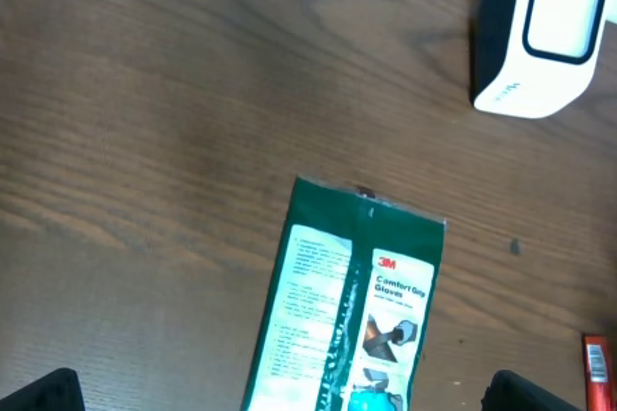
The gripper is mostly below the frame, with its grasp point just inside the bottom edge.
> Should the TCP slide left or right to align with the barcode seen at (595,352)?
right
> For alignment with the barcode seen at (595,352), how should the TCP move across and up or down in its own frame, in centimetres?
29.4 to the right; 20.5 down
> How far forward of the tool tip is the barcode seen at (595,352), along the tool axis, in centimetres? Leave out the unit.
25.2
